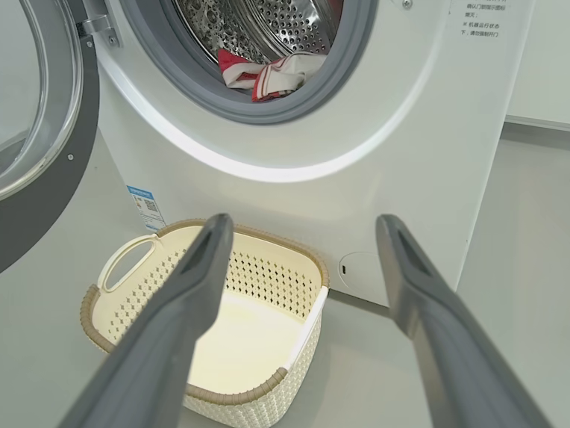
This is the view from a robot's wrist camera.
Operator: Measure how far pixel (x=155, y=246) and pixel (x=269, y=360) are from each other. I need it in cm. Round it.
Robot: 23 cm
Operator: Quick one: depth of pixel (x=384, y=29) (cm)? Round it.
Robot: 34 cm
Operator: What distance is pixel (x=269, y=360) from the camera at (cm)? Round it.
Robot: 53 cm
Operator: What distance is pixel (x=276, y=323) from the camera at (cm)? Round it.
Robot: 58 cm
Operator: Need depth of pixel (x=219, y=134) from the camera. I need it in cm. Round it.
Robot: 51 cm
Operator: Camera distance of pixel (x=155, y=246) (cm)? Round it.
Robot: 54 cm
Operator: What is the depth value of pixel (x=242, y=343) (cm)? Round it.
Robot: 55 cm
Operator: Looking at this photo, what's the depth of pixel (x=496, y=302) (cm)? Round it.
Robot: 58 cm
